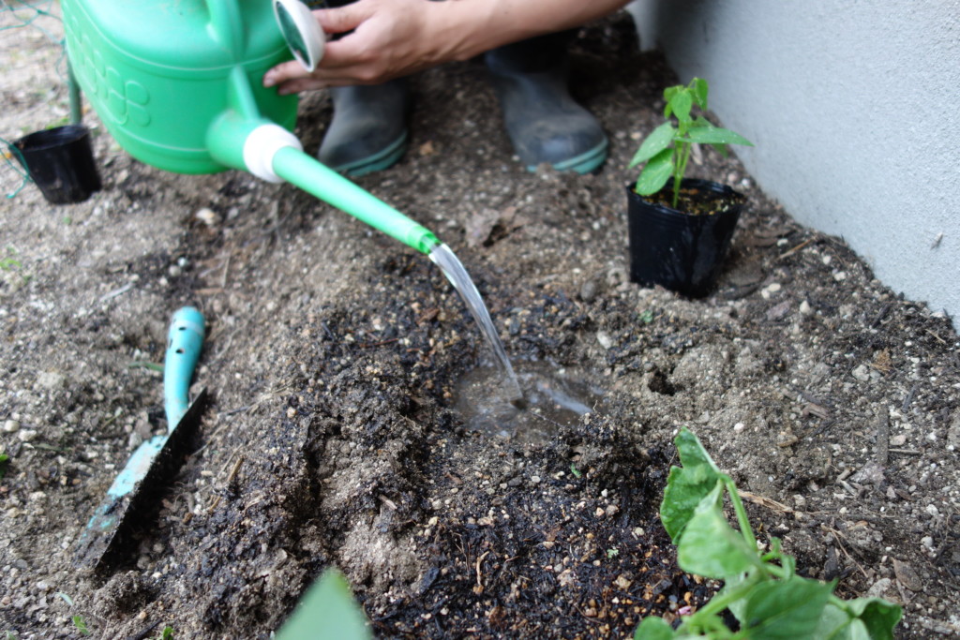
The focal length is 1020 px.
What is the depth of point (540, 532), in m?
0.751
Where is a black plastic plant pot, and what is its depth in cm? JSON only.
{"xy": [682, 235], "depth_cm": 89.3}
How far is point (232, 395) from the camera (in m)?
0.895
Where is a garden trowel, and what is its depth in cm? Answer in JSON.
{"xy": [152, 451], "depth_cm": 84.4}
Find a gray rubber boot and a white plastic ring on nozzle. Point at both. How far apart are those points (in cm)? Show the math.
Gray rubber boot: pixel (545, 106), depth ≈ 112.0 cm
White plastic ring on nozzle: pixel (267, 150), depth ≈ 90.7 cm
Gap across the image ≈ 27.2 cm
Depth gap = 112.0 − 90.7 = 21.3 cm
Distance = √(gap across the image² + depth gap²) = √(27.2² + 21.3²) = 34.5 cm
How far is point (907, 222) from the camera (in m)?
0.842
